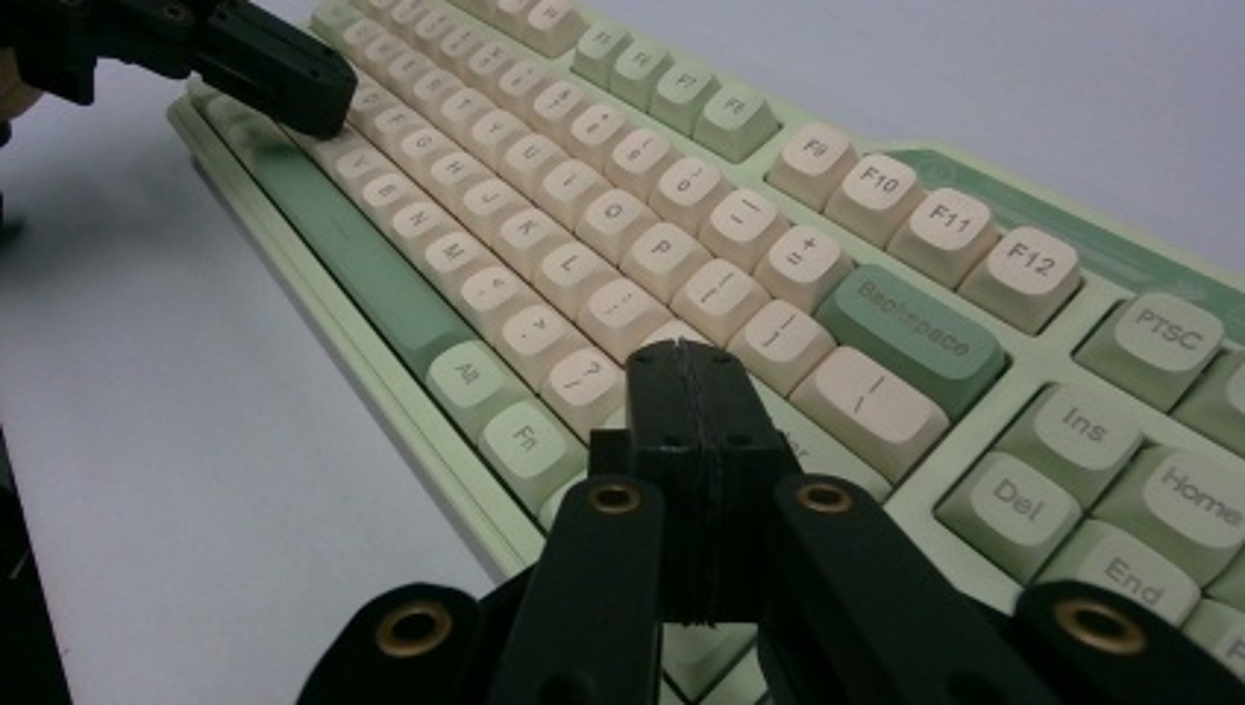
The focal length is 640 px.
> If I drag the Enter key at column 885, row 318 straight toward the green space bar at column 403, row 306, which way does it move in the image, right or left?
left
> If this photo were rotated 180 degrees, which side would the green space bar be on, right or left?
right
